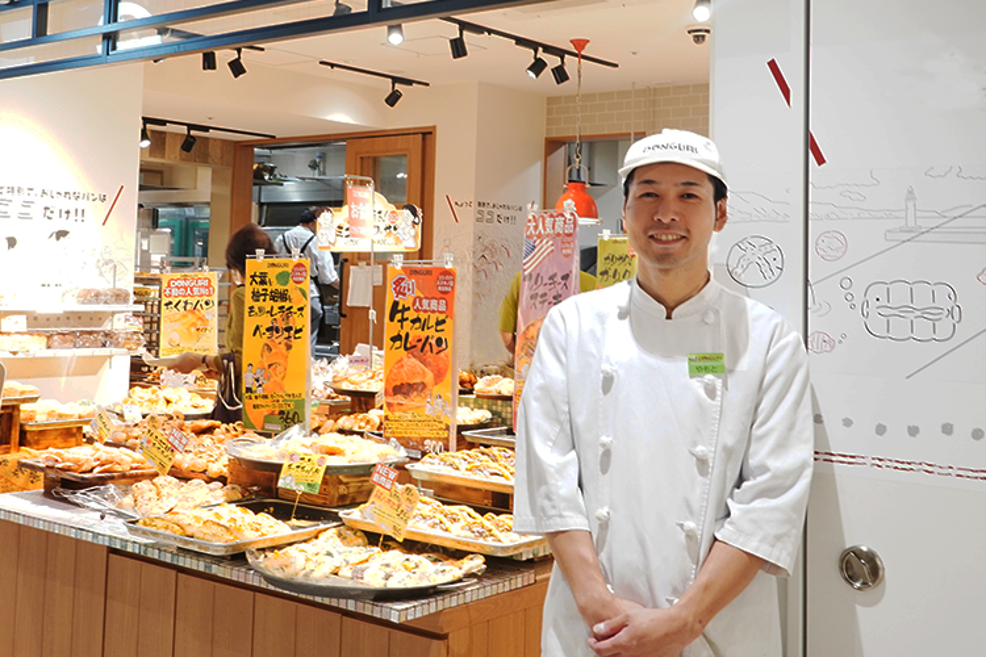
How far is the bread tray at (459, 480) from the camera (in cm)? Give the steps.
Edges: (408, 470), (514, 489)
Real span ~ 36.4 cm
Span in the image = sqrt((514 - 408)**2 + (489 - 470)**2) = 108 px
Focal length ~ 950 px
Distance from the camera = focal length * real span / span in the image = 950 * 36.4 / 108 = 320.2 cm
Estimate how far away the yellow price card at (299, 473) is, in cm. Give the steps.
Edges: (309, 453), (298, 493)
Real span ~ 13.5 cm
Span in the image = sqrt((309 - 298)**2 + (493 - 453)**2) = 41 px
Distance from the camera = focal length * real span / span in the image = 950 * 13.5 / 41 = 312.8 cm
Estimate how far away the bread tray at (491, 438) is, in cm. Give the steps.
Edges: (461, 432), (515, 439)
Real span ~ 23.2 cm
Span in the image = sqrt((515 - 461)**2 + (439 - 432)**2) = 54 px
Distance from the camera = focal length * real span / span in the image = 950 * 23.2 / 54 = 408.1 cm
